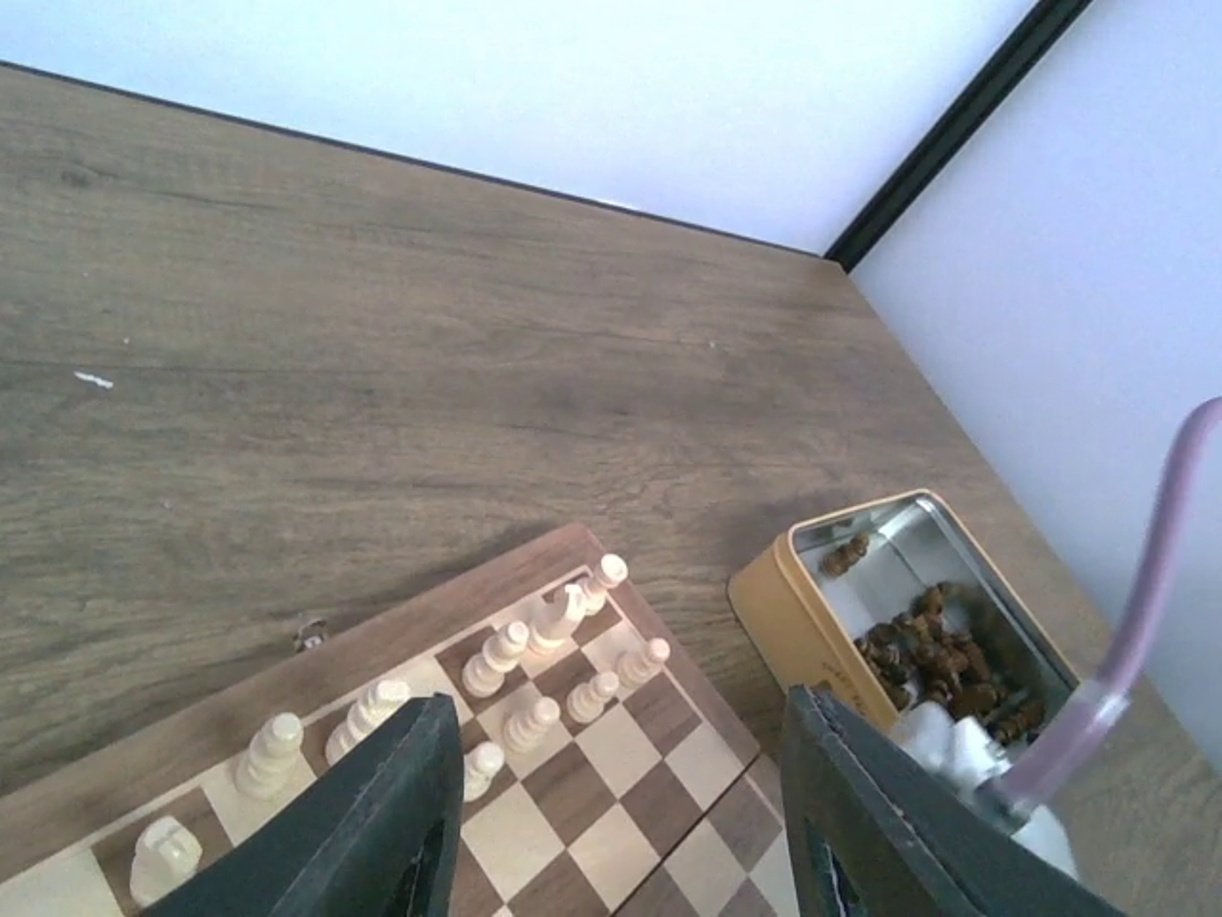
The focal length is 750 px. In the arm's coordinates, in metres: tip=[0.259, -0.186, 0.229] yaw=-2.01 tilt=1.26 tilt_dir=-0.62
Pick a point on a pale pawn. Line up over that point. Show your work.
Pale pawn: at (260, 774)
Spot straight below the gripper: below the image
Error right in the image ~ -0.032 m
Error up in the image ~ 0.052 m
Image right, in the arm's axes = (cos(yaw), sin(yaw)) = (cos(-2.01), sin(-2.01)) = (-0.425, -0.905)
Image up, in the arm's axes = (-sin(yaw), cos(yaw)) = (0.905, -0.425)
Move = error right * image right + error up * image up = -0.032 * (-0.425, -0.905) + 0.052 * (0.905, -0.425) = (0.061, 0.007) m
Goal = tip + move = (0.259, -0.186) + (0.061, 0.007) = (0.320, -0.179) m
Length of the move = sqrt(0.061**2 + 0.007**2) = 0.061 m
Already lined up (within 0.02 m)? 0.061 >= 0.02, so no
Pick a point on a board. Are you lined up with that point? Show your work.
Board: at (587, 816)
Spot straight below the gripper: below the image
Error right in the image ~ 0.089 m
Error up in the image ~ 0.064 m
Image right, in the arm's axes = (cos(yaw), sin(yaw)) = (cos(-2.01), sin(-2.01)) = (-0.425, -0.905)
Image up, in the arm's axes = (-sin(yaw), cos(yaw)) = (0.905, -0.425)
Move = error right * image right + error up * image up = 0.089 * (-0.425, -0.905) + 0.064 * (0.905, -0.425) = (0.020, -0.108) m
Goal = tip + move = (0.259, -0.186) + (0.020, -0.108) = (0.279, -0.294) m
Length of the move = sqrt(0.020**2 + (-0.108)**2) = 0.110 m
Lined up (within 0.02 m)? 0.110 >= 0.02, so no
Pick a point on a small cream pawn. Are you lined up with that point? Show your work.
Small cream pawn: at (587, 698)
Spot straight below the gripper: below the image
Error right in the image ~ 0.082 m
Error up in the image ~ 0.107 m
Image right, in the arm's axes = (cos(yaw), sin(yaw)) = (cos(-2.01), sin(-2.01)) = (-0.425, -0.905)
Image up, in the arm's axes = (-sin(yaw), cos(yaw)) = (0.905, -0.425)
Move = error right * image right + error up * image up = 0.082 * (-0.425, -0.905) + 0.107 * (0.905, -0.425) = (0.062, -0.120) m
Goal = tip + move = (0.259, -0.186) + (0.062, -0.120) = (0.321, -0.306) m
Length of the move = sqrt(0.062**2 + (-0.120)**2) = 0.135 m
Lined up (within 0.02 m)? 0.135 >= 0.02, so no
